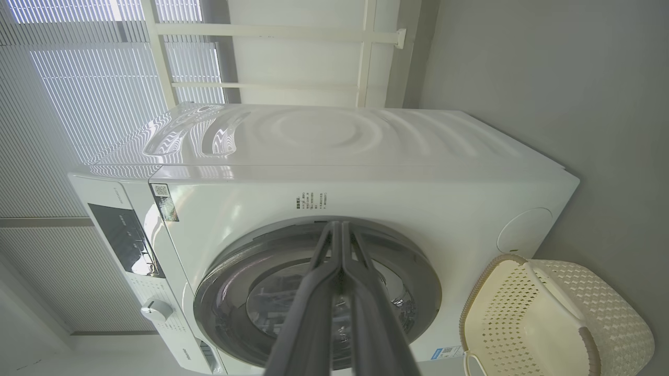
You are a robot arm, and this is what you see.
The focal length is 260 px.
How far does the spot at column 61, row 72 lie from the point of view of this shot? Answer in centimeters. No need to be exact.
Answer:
127
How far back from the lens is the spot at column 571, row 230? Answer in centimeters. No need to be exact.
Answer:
47
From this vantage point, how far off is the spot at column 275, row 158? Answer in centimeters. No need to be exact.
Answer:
44
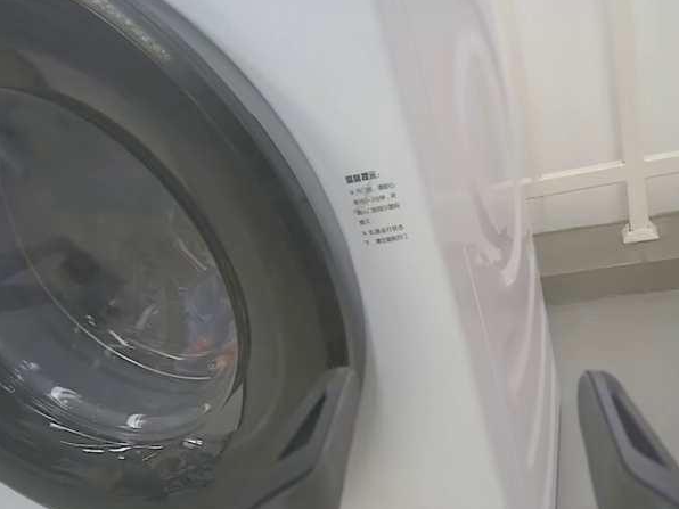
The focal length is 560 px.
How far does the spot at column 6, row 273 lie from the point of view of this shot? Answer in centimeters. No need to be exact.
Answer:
57
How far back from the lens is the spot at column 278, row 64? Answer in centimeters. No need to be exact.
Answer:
35
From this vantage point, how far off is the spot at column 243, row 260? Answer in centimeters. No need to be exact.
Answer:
39
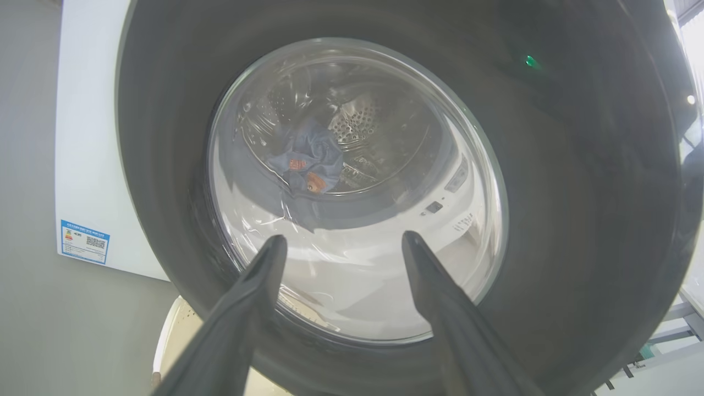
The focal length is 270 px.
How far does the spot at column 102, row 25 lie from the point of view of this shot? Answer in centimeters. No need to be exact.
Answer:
27
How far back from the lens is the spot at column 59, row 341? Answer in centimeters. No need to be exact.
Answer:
39
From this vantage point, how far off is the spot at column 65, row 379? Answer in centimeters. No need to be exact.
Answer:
37
